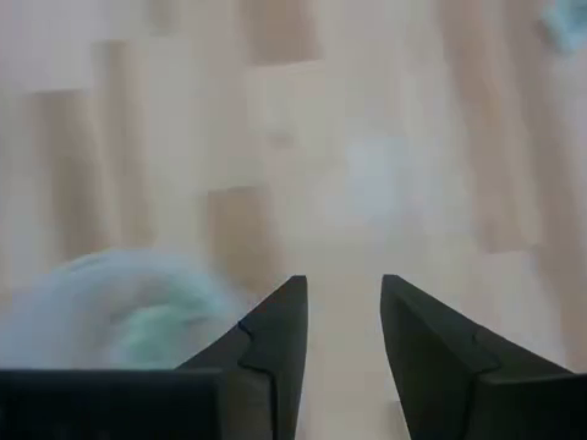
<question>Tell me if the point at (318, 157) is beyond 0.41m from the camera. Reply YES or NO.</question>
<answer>NO</answer>
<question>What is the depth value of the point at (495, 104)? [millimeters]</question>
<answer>Approximately 275mm</answer>
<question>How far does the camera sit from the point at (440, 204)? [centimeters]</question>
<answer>Approximately 27.3cm</answer>
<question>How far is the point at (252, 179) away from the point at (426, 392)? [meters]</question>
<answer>Approximately 0.196m</answer>
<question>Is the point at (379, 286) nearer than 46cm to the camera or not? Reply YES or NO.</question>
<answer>YES</answer>
